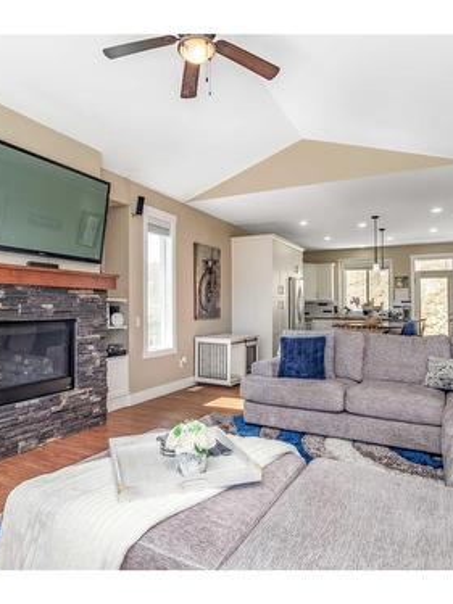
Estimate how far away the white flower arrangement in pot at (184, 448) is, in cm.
157.0
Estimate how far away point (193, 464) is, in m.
1.56
